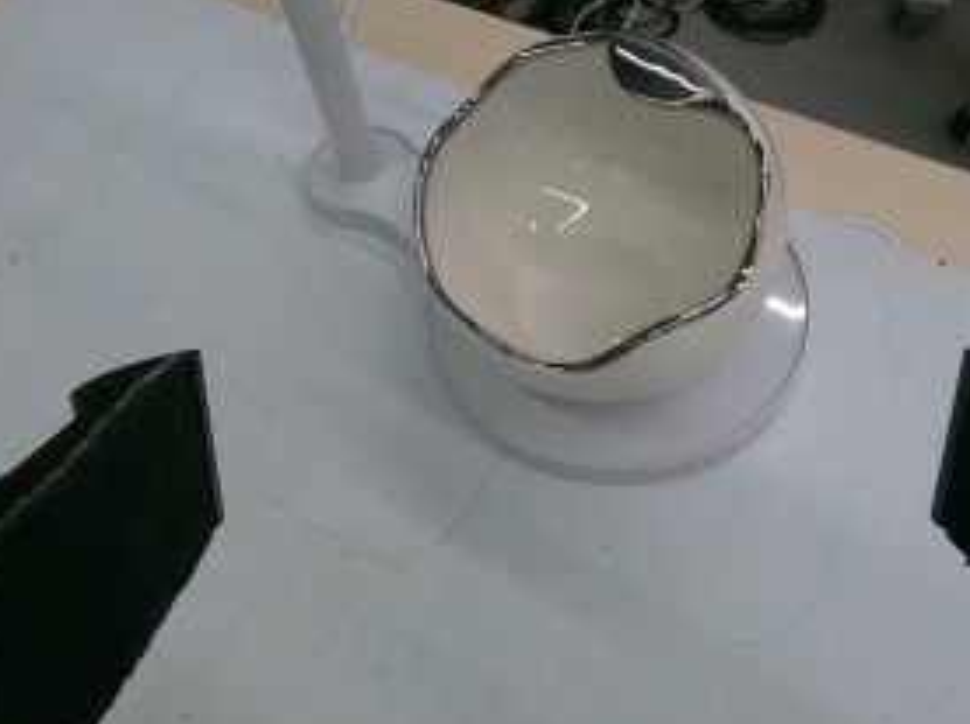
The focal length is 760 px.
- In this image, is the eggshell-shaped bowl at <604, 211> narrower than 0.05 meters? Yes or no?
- no
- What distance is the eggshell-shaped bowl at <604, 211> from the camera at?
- 13.1 inches
